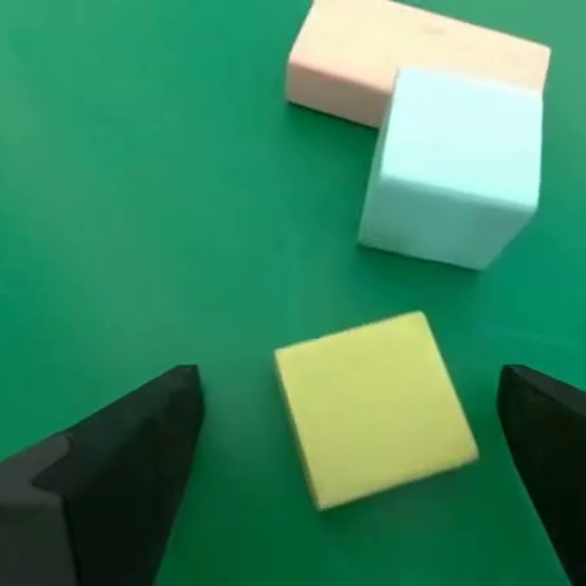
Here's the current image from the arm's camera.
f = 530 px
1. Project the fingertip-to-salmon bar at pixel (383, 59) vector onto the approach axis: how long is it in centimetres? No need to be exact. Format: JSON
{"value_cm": 3}
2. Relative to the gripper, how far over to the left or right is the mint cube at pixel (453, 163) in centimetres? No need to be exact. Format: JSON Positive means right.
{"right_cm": 2}
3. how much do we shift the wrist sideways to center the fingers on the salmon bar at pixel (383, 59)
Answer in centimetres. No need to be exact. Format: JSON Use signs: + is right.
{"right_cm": 1}
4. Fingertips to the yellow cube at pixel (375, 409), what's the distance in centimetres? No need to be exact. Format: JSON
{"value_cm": 2}
